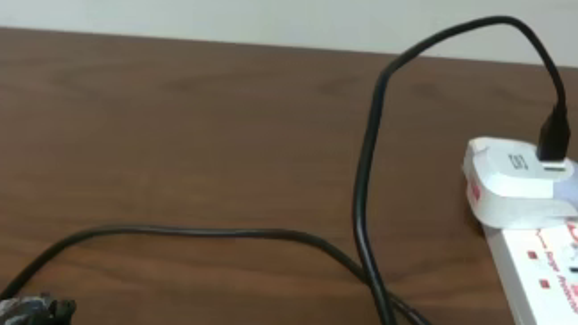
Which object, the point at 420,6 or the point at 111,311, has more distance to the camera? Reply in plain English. For the point at 420,6 versus the point at 111,311, the deeper object is the point at 420,6.
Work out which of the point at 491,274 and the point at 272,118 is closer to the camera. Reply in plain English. Of the point at 491,274 and the point at 272,118, the camera is closer to the point at 491,274.
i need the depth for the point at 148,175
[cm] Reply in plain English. Relative to the camera, the point at 148,175 sits at a depth of 40.7 cm.
